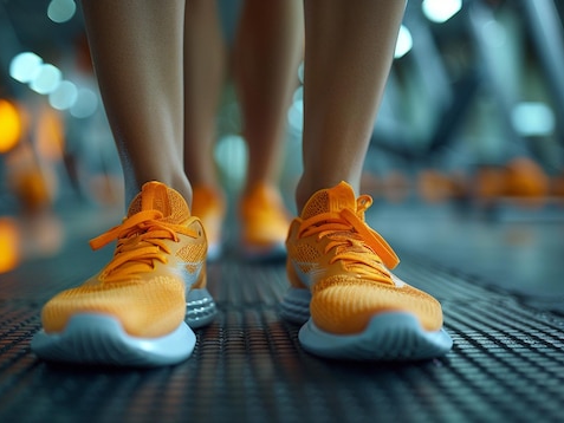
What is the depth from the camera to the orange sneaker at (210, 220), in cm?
139.6
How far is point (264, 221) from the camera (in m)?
1.437
